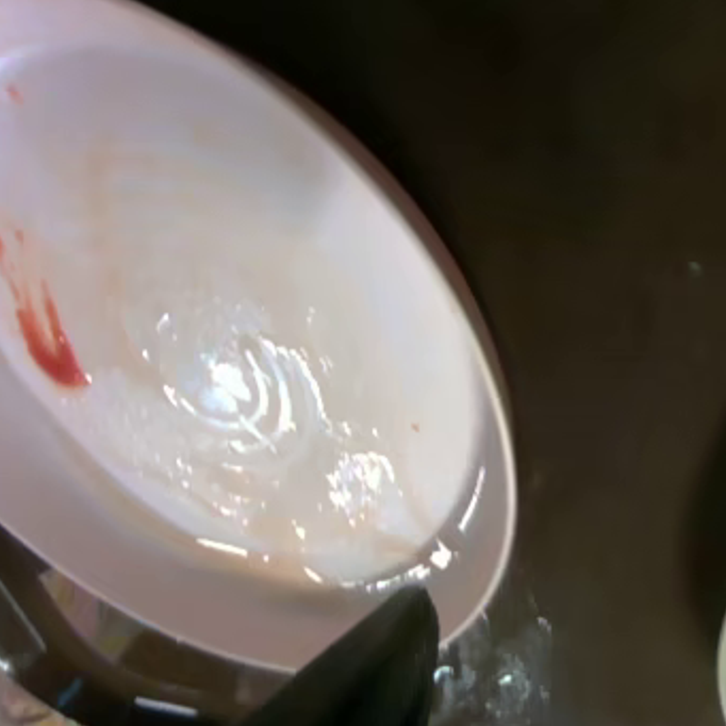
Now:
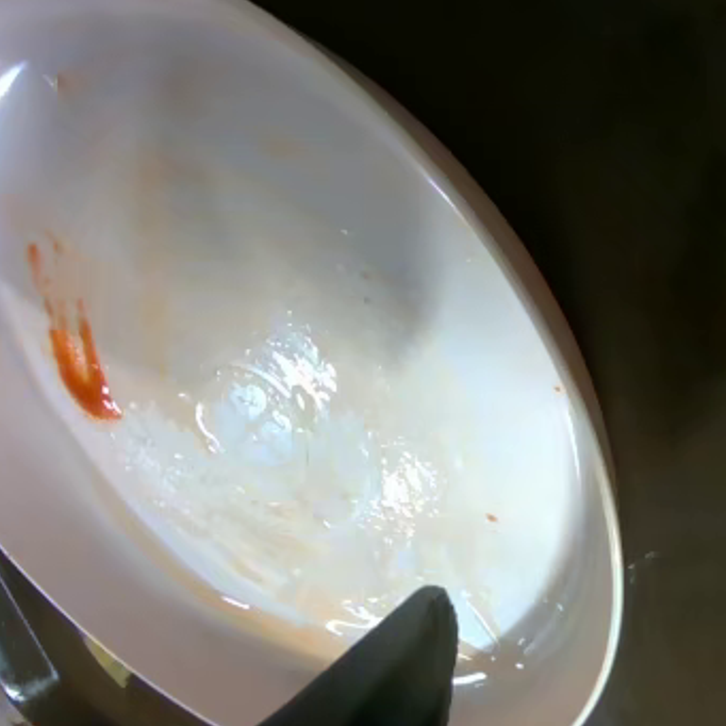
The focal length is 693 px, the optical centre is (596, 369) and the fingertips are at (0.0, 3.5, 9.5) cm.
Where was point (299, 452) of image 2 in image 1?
[250, 395]
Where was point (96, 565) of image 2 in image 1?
[79, 521]
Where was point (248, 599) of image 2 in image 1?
[220, 537]
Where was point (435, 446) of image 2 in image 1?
[360, 372]
